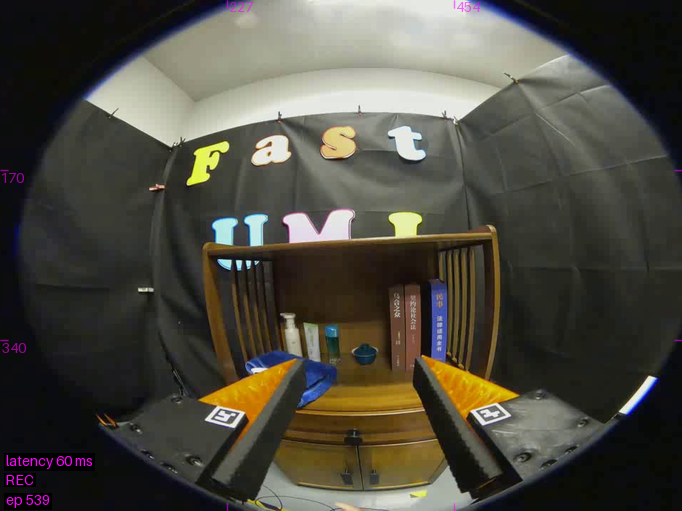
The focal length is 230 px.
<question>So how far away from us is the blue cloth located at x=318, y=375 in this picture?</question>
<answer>about 0.454 m</answer>
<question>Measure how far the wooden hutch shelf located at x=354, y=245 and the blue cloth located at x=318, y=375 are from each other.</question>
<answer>about 0.344 m</answer>
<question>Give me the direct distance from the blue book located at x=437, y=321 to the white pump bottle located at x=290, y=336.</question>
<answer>about 0.408 m</answer>
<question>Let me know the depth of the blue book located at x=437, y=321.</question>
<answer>about 0.507 m</answer>
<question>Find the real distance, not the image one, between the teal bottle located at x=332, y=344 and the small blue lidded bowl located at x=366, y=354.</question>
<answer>about 0.104 m</answer>
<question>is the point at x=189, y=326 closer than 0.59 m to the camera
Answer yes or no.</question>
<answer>no</answer>
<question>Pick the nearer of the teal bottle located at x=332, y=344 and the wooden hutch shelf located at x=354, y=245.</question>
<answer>the wooden hutch shelf</answer>
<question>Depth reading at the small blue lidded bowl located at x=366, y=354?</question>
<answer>about 0.578 m</answer>
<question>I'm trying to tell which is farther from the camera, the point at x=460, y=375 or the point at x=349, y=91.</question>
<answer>the point at x=349, y=91</answer>
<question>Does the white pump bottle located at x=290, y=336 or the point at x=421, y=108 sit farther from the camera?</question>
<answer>the point at x=421, y=108</answer>
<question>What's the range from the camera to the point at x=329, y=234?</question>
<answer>about 1.137 m</answer>
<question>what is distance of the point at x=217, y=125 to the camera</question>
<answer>about 1.320 m</answer>
